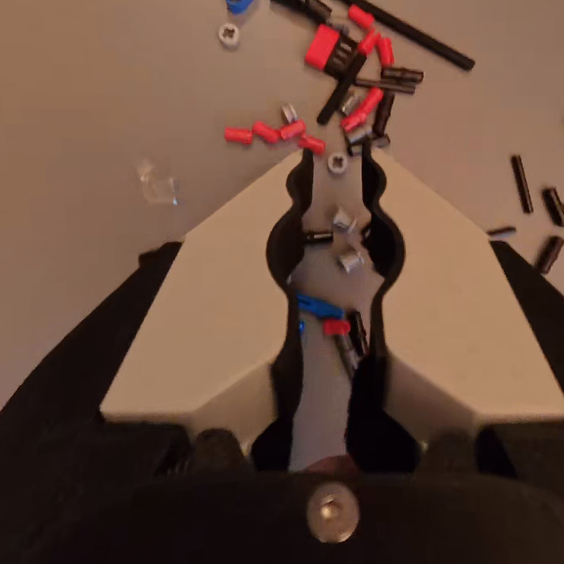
**Question:** Roughly how far is point (x=71, y=58) from the grey bushing @ (x=337, y=161) in the actual scene (centimetres)? No need to be exact. Number only.
**Answer:** 10

**Question:** Which is at a greater distance from the camera, point (x=238, y=236) or point (x=61, y=295)?
**Answer:** point (x=61, y=295)

**Question:** At what distance from the camera does point (x=415, y=138) appear (centimetres)? No need to be exact. Number only.
**Answer:** 17

**Question:** Taking 41 cm as the threshold, is the grey bushing @ (x=337, y=161) beyond it from the camera? (yes/no)
**Answer:** No.

**Question:** please estimate depth for point (x=161, y=515)
Answer in centimetres. No need to be exact. Number only.
**Answer:** 6

